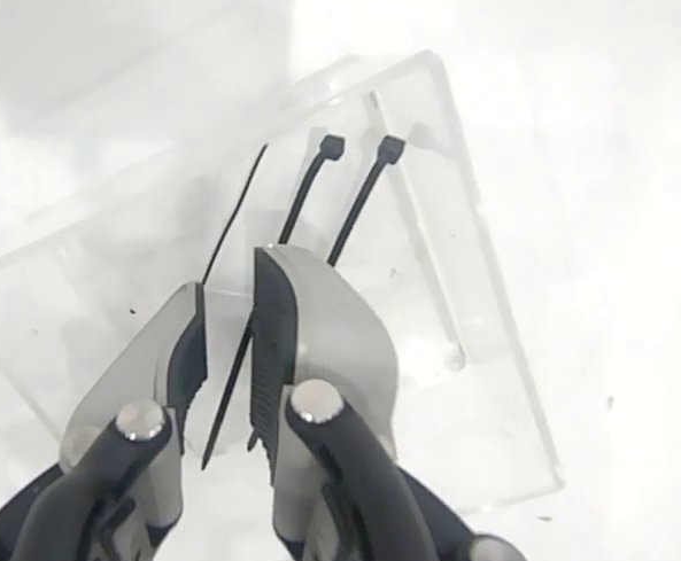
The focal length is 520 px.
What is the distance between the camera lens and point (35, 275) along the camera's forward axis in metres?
0.123

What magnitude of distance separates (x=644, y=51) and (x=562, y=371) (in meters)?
0.083

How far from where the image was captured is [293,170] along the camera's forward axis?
0.125m

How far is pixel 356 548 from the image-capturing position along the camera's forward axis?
72mm

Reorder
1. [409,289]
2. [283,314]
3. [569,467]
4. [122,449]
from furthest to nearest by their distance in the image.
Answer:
[569,467], [409,289], [283,314], [122,449]

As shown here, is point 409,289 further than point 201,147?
Yes

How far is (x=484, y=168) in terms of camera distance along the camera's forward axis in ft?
0.441

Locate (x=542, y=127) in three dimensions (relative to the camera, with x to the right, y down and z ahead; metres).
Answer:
(0.045, -0.036, 0.133)

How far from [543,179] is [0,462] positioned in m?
0.178

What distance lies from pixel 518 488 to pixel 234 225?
126 mm

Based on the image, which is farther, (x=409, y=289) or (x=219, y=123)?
(x=409, y=289)

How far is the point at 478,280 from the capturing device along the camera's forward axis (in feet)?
0.481

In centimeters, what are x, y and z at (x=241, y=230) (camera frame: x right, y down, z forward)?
(-2.6, -1.3, 12.9)

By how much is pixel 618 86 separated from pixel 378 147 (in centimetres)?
5.4

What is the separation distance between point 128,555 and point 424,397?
103 millimetres

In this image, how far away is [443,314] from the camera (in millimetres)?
149

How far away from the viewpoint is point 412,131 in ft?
0.418

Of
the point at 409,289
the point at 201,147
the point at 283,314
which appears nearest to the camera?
the point at 283,314

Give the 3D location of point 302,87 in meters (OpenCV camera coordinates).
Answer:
(-0.010, -0.044, 0.118)

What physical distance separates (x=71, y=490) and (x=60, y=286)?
0.073 metres

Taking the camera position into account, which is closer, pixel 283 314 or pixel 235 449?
pixel 283 314

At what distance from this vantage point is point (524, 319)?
0.505ft

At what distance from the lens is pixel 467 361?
0.513 feet
